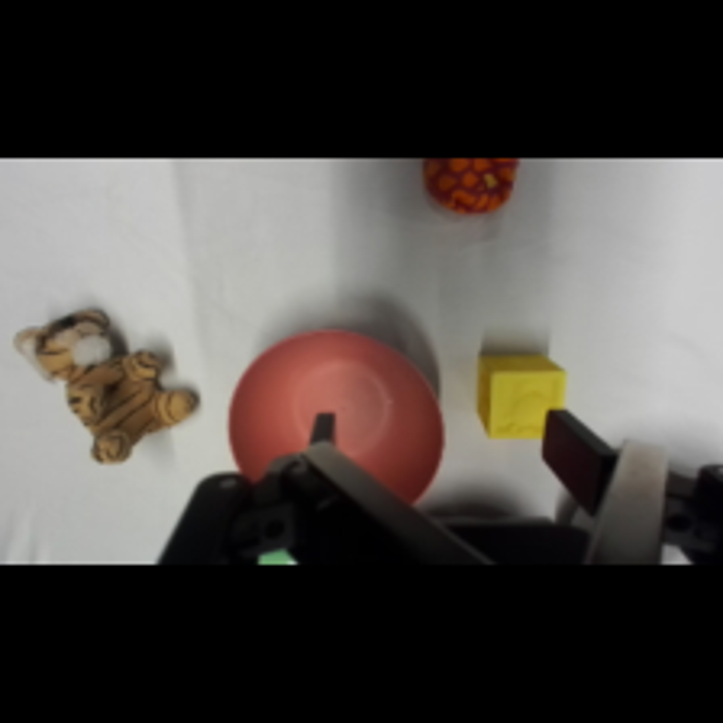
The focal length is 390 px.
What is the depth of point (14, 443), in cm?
40.8
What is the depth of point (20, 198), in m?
0.340
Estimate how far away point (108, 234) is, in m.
0.343
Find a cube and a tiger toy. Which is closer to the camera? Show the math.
Cube: pixel (518, 395), depth: about 30.5 cm
Tiger toy: pixel (121, 401), depth: about 34.4 cm
Comparison: 30.5 < 34.4
Answer: cube
